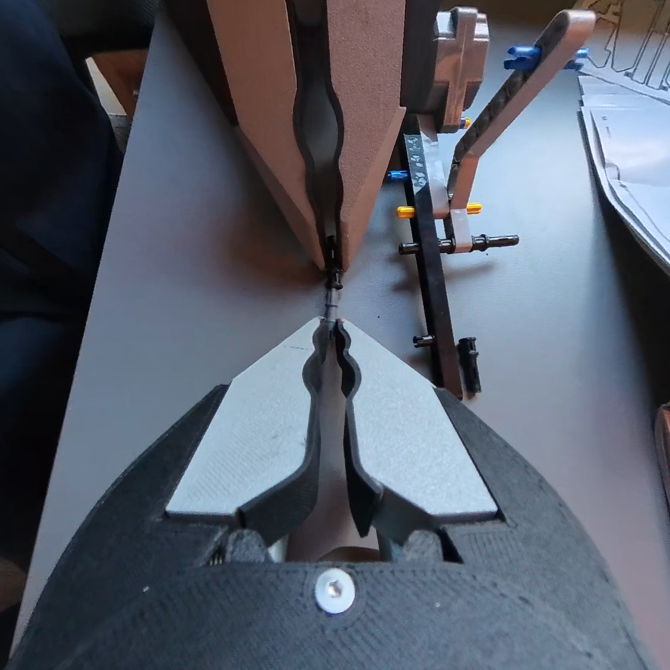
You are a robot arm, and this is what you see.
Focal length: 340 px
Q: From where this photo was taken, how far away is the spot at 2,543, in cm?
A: 22.0 centimetres
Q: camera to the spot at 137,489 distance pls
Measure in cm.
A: 6.6 centimetres
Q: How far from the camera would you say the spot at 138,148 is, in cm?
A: 18.4 centimetres
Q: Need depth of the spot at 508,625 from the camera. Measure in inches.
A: 1.7 inches
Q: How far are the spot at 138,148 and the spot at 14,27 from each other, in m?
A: 0.066 metres
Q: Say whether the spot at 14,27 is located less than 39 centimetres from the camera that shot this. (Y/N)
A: Y
